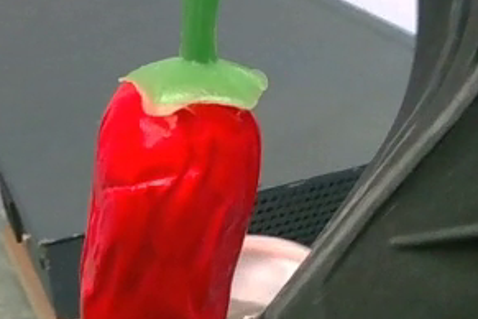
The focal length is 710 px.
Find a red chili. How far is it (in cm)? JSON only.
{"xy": [179, 130], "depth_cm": 9.7}
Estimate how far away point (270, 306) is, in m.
0.15
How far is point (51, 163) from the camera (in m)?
0.34
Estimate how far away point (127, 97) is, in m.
0.10
